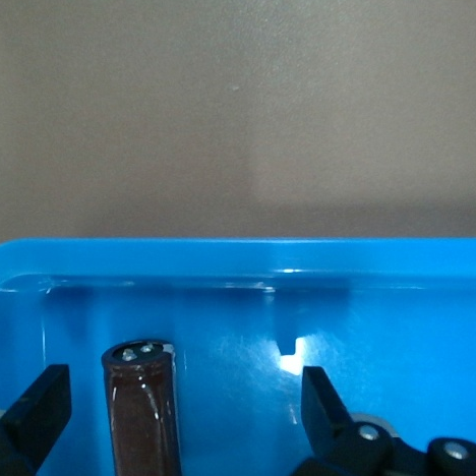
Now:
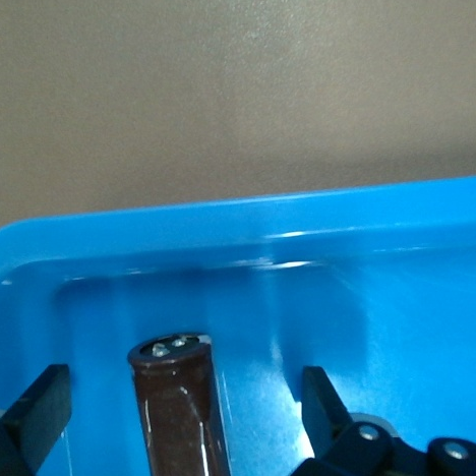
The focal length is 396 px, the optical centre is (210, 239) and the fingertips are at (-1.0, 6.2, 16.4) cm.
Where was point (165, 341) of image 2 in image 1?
[135, 346]
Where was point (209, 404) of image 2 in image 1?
[167, 404]
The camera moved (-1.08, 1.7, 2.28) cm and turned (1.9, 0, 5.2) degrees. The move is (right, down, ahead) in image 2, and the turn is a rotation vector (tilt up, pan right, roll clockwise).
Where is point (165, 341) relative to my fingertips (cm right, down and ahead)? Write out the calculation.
Match in image 1: (135, 346)
Lens distortion: small
With the camera's turn undone = (135, 346) rotated by (-1.9, 0, -5.2) degrees = (145, 367)
Shift in y = 367 - 341 = 26 px
Pixels from centre = 367 - 239 = 128 px
Depth = (focal length · move down - pixels from centre · move ahead) / shift = (396 · 1.7 - 128 · 2.28) / 26 = (673.2 - 291.84) / 26 = 381.36 / 26 = 14.7 cm
Right of the camera = (x - centre x) · depth / focal length = (165 - 210) · 14.7 / 396 = -1.7 cm
Down from the camera = (y - centre y) · depth / focal length = (341 - 239) · 14.7 / 396 = 3.8 cm
From the fingertips = (right, down, depth) - fingertips = (-1.7, 3.8, 14.7) - (-1.0, 6.2, 16.4) = (-0.7, -2.4, -1.7) cm
Between the fingers? no
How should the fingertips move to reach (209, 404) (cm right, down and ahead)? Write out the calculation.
Match in image 1: (167, 404)
Lens distortion: small
With the camera's turn undone = (167, 404) rotated by (-1.9, 0, -5.2) degrees = (182, 423)
Shift in x = 182 - 209 = -27 px
Pixels from centre = 182 - 210 = -28 px
Depth = (focal length · move right - pixels from centre · move ahead) / shift = (396 · (-1.08) - (-28) · 2.28) / (-27) = (-427.68 - (-63.84)) / (-27) = -363.84 / (-27) = 13.5 cm
Right of the camera = (x - centre x) · depth / focal length = (209 - 210) · 13.5 / 396 = 0.0 cm
Down from the camera = (y - centre y) · depth / focal length = (404 - 239) · 13.5 / 396 = 5.6 cm
From the fingertips = (right, down, depth) - fingertips = (0.0, 5.6, 13.5) - (-1.0, 6.2, 16.4) = (1.0, -0.6, -2.9) cm
Between the fingers? maybe
